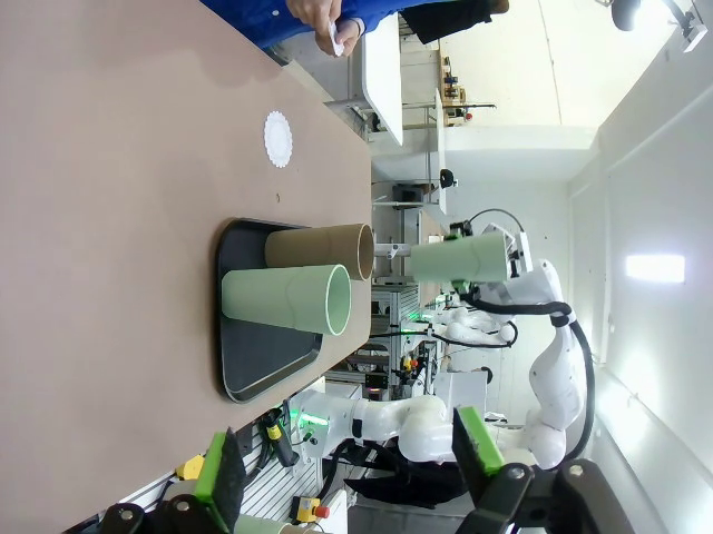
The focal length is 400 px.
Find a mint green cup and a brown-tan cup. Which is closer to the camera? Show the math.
Mint green cup: at (308, 299), depth ≈ 43.5 cm
Brown-tan cup: at (348, 244), depth ≈ 55.3 cm
Depths: 43.5 < 55.3
Closer: mint green cup
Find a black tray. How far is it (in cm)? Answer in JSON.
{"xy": [259, 355], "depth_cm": 60.7}
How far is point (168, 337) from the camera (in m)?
0.42
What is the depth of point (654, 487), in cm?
212.6
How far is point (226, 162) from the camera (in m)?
0.49
